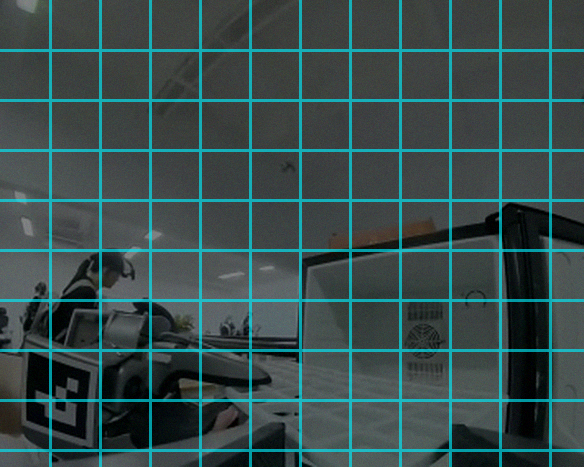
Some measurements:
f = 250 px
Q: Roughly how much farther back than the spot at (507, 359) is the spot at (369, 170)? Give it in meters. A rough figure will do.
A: ~3.3 m
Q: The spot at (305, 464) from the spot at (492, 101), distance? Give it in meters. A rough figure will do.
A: ~3.4 m
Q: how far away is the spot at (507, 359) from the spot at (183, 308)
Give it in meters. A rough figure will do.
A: ~5.5 m
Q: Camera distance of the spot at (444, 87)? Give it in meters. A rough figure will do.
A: ~2.3 m
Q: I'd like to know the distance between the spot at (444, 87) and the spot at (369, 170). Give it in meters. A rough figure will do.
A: ~1.5 m
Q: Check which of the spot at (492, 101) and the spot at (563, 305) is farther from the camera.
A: the spot at (492, 101)
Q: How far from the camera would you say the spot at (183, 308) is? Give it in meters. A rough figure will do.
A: ~4.9 m
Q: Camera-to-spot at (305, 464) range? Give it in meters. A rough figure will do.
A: ~0.4 m
